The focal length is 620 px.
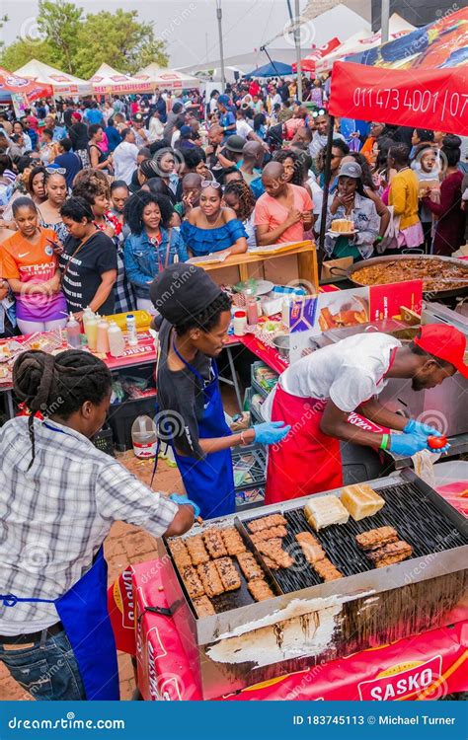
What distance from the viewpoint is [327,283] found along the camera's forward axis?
19.5 feet

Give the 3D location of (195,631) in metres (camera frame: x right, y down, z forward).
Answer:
(-0.13, 0.84, 2.00)

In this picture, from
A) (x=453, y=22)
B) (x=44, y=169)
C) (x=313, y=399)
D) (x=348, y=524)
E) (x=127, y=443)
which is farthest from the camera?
(x=44, y=169)

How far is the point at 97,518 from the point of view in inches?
82.5

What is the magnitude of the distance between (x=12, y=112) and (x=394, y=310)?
88.3 feet

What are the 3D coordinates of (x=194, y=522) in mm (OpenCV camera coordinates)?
(-159, 608, 2477)

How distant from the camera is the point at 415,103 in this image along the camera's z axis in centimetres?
411

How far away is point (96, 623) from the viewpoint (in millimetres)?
2285

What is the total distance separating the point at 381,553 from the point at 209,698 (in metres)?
0.82

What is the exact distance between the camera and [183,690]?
2188 millimetres

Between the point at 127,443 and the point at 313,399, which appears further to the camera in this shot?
the point at 127,443

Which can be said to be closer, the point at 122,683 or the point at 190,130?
the point at 122,683

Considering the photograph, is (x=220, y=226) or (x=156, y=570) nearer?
(x=156, y=570)

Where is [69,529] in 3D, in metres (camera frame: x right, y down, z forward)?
(-0.55, 0.53, 2.07)

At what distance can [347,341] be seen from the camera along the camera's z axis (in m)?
3.02

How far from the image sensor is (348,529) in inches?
102

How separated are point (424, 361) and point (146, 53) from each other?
187 ft

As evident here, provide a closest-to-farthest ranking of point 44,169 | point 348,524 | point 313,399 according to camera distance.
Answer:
point 348,524 → point 313,399 → point 44,169

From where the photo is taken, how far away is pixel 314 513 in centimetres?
257

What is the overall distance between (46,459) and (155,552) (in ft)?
8.40

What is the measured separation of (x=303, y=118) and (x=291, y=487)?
11721mm

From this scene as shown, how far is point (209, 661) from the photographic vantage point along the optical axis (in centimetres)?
206

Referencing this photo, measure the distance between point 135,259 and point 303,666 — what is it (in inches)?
167
